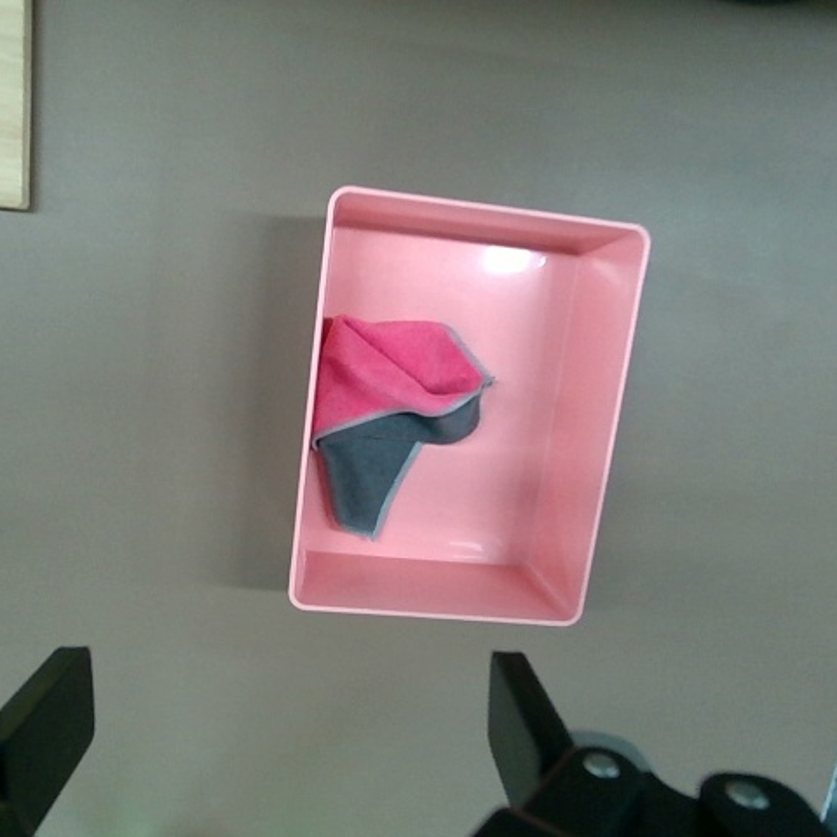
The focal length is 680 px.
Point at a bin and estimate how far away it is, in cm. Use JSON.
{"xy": [546, 454], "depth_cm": 62.6}
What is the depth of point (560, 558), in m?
0.586
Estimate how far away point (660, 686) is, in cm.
68.2
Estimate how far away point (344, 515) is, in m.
0.618
